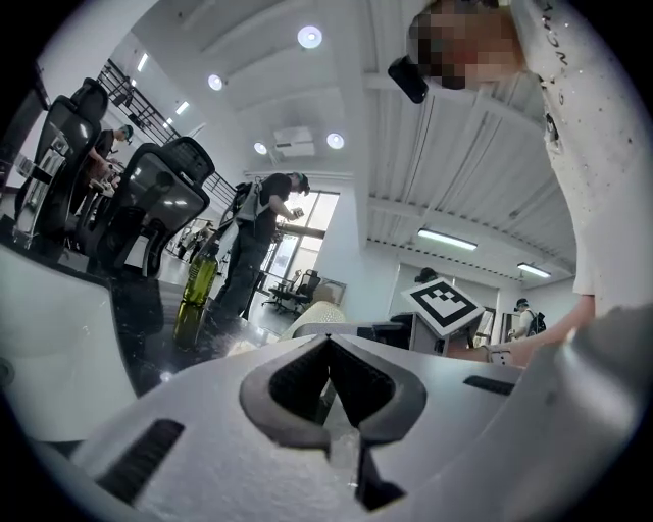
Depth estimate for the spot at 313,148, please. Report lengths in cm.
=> 491.2
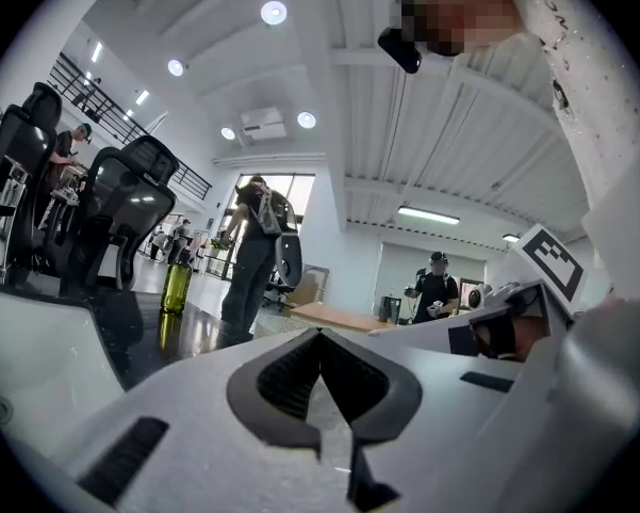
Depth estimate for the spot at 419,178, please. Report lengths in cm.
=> 248.8
